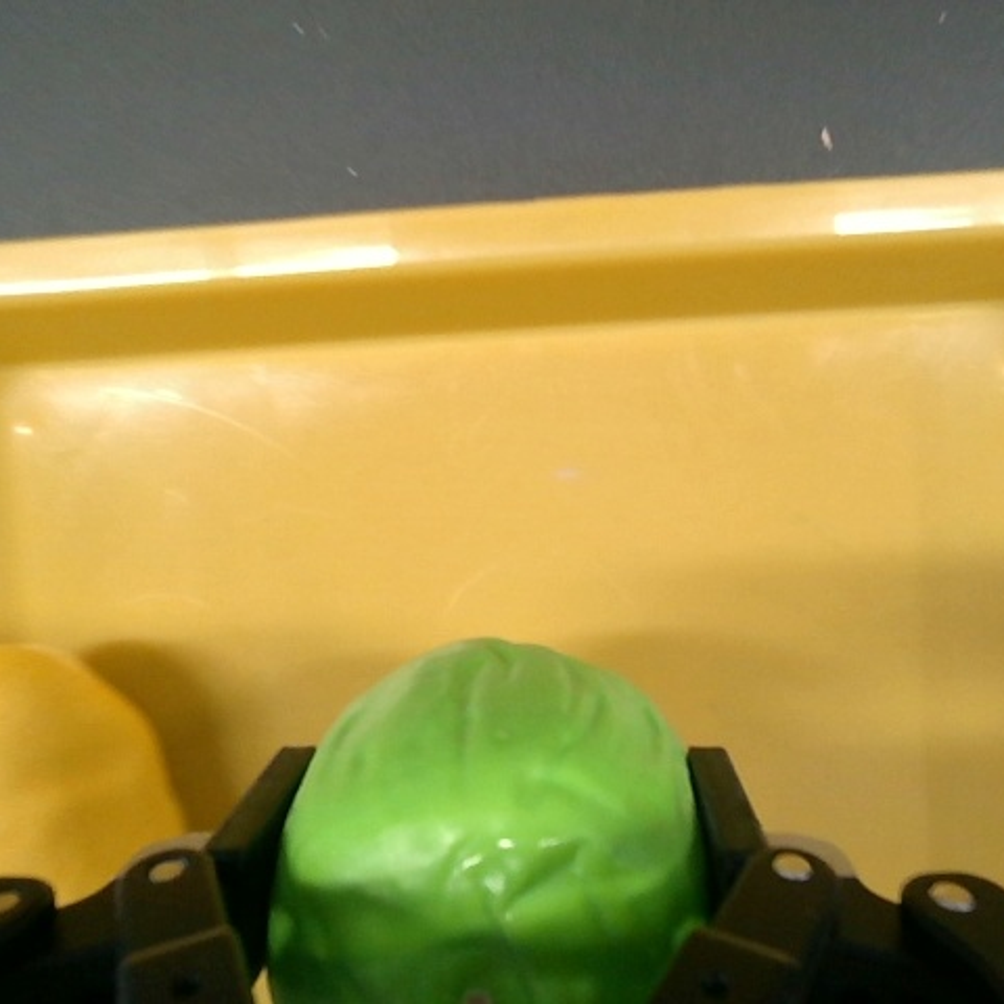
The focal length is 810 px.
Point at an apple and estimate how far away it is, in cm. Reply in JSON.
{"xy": [482, 816], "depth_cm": 10.8}
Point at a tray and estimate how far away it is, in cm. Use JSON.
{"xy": [555, 252], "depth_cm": 17.7}
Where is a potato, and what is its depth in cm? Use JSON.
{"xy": [3, 785], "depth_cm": 16.6}
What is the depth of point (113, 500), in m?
0.210
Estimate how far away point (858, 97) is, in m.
0.201
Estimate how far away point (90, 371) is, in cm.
20.9
